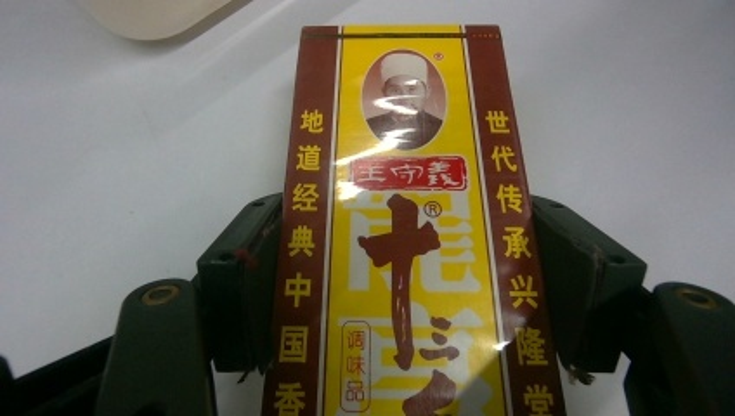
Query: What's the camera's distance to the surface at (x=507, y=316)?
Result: Around 7.0 cm.
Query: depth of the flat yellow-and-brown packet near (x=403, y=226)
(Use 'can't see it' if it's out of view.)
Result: Around 7.8 cm.
